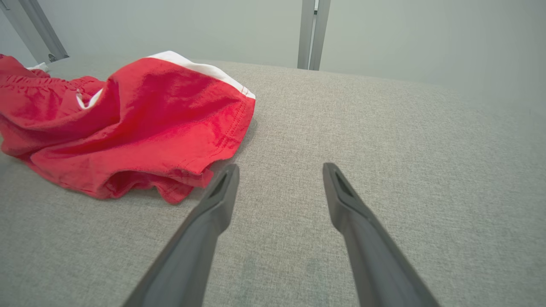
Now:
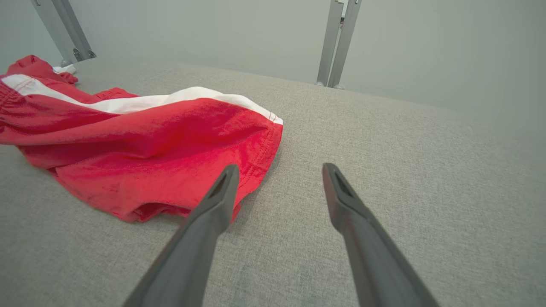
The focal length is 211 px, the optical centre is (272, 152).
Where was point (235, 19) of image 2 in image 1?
[211, 12]
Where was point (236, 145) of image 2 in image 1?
[209, 118]
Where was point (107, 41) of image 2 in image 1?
[83, 44]
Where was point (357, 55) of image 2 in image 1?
[334, 40]
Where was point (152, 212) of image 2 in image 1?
[124, 188]
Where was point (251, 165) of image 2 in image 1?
[225, 137]
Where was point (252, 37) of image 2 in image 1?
[229, 29]
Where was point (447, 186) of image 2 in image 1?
[420, 145]
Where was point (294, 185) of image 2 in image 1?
[268, 154]
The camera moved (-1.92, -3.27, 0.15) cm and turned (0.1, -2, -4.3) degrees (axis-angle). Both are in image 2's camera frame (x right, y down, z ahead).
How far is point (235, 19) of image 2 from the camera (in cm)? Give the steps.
Same point in image 1: (211, 12)
Lens distortion: small
With the camera's turn undone = (211, 12) rotated by (-0.1, 2, 4.3) degrees = (229, 10)
Disparity in y = 10 - 19 = -9 px, too small to triangulate
Depth by eye: about 65.5 cm
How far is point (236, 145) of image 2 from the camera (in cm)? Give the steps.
Same point in image 1: (209, 118)
Lens distortion: small
With the camera's turn undone = (209, 118) rotated by (-0.1, 2, 4.3) degrees = (220, 114)
Disparity in y = 114 - 145 = -31 px
Pixels from centre = 114 - 152 = -38 px
Depth = (focal length * move down - pixels from centre * move ahead) / disparity = (211 * (-3.27) - (-38) * 0.15) / (-31) = (-689.97 - (-5.7)) / (-31) = -684.27 / (-31) = 22.1 cm
